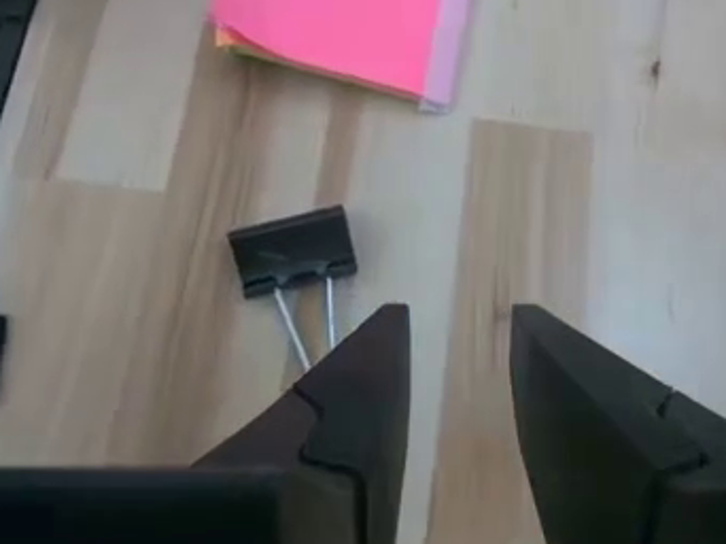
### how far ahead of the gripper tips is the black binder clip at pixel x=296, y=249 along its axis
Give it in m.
0.079 metres ahead.

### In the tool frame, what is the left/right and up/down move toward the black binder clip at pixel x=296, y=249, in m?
Shift 0.038 metres left and 0.021 metres down.

